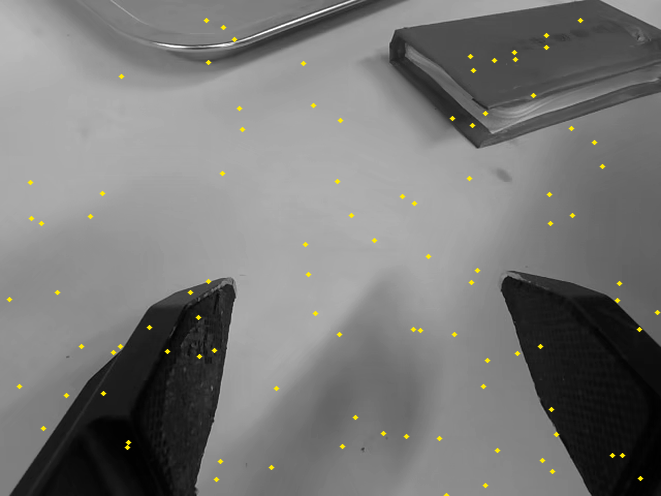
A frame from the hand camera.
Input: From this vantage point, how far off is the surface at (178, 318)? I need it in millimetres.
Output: 69 millimeters
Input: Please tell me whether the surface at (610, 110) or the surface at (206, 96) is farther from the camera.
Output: The surface at (610, 110)
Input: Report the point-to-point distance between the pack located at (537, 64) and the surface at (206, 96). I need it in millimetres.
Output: 172 millimeters
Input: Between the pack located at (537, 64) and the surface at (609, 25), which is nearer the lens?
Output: The pack located at (537, 64)
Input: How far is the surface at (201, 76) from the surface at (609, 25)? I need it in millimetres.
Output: 248 millimeters
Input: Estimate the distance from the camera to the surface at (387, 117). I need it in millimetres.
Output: 217 millimeters
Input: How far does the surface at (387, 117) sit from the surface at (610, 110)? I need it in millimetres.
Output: 141 millimeters
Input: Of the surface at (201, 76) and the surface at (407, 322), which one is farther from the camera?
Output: The surface at (201, 76)
